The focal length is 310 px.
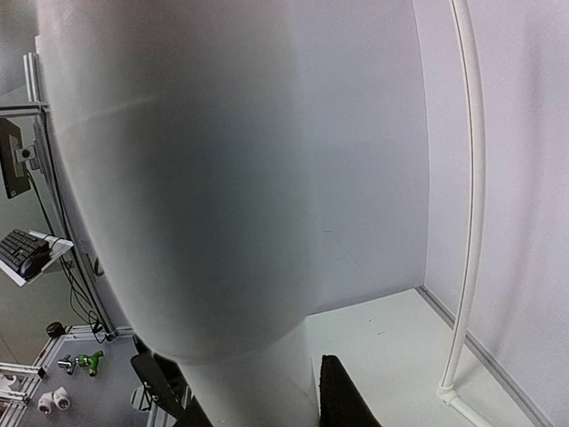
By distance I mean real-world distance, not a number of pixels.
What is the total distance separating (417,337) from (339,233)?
367mm

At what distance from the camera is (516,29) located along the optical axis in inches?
14.65

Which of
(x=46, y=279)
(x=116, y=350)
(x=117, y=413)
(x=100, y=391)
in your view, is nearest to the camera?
(x=117, y=413)

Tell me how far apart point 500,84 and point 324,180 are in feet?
1.632

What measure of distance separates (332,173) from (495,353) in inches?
25.29

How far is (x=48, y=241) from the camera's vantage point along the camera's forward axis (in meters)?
0.722

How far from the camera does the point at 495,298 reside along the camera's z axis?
58.2 centimetres

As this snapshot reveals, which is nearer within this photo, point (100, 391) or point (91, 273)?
point (100, 391)

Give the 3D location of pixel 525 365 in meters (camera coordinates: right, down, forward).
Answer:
(0.546, 0.332, 0.464)

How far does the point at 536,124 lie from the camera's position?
0.403 meters

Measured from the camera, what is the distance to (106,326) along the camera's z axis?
831 millimetres

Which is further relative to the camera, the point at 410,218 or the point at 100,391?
the point at 410,218

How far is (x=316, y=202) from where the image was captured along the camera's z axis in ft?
2.687

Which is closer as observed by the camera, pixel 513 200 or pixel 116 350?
pixel 513 200

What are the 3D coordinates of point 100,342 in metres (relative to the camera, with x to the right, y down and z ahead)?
(-0.575, 0.415, 0.823)

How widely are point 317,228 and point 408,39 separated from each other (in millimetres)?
599

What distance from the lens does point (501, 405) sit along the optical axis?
44.1cm

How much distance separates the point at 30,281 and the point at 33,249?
144 millimetres

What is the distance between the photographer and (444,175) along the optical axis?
76.8cm

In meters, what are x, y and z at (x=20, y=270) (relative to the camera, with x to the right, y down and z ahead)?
(-0.674, 0.148, 0.598)

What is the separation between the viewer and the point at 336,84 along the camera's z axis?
728 mm

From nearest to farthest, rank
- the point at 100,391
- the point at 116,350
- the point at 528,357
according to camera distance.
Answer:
the point at 528,357, the point at 100,391, the point at 116,350

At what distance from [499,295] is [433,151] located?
1.441ft
